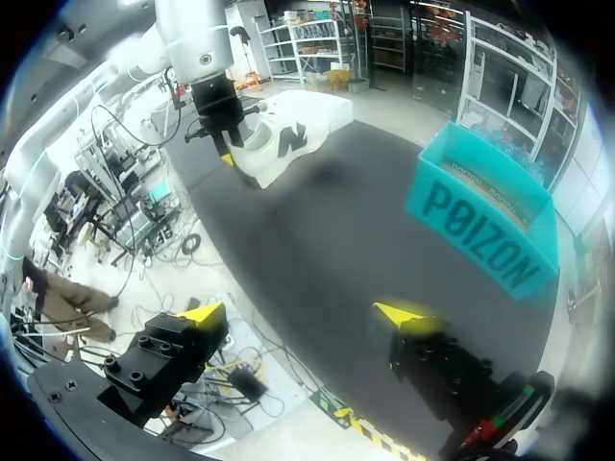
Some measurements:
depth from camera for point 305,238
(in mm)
Roughly 454 millimeters.
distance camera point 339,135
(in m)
0.668 meters, roughly.
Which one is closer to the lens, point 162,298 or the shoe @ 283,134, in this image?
Pretty sure it's the shoe @ 283,134.
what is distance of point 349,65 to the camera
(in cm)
Its depth is about 250.2 centimeters.
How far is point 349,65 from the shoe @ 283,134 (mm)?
Close to 3475 millimeters.
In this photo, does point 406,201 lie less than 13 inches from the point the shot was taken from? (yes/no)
no
